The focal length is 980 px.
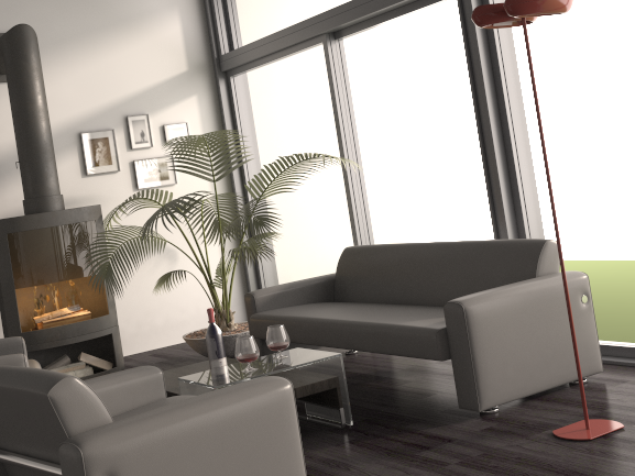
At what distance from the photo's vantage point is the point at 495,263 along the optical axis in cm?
519

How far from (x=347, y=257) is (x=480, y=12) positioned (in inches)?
105

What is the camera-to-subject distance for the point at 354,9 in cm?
659

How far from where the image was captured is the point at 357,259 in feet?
20.5

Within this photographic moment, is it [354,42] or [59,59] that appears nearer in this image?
[59,59]

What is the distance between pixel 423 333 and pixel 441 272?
935mm

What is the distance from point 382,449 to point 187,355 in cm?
343

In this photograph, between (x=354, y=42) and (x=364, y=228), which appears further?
(x=354, y=42)

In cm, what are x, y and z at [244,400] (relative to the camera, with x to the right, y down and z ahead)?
(-24, 53, 319)

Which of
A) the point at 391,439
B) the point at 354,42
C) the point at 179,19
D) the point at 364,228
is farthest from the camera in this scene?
the point at 354,42

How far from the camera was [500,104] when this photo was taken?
18.6 ft

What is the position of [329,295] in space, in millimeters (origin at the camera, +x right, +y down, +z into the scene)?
(76, 370, 6419)

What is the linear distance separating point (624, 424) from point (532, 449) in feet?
1.45

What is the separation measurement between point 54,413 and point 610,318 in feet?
14.8

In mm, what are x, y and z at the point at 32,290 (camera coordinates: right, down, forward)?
(-2106, 392, 7130)

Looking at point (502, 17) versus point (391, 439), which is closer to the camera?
point (502, 17)

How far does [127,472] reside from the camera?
2.88 metres

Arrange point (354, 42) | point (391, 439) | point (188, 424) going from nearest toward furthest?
point (188, 424)
point (391, 439)
point (354, 42)

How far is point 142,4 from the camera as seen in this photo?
26.3 feet

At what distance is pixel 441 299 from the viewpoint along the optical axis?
18.1 ft

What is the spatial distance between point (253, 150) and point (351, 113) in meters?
1.57

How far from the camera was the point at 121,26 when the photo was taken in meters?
7.91

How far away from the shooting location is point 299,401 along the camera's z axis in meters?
4.96
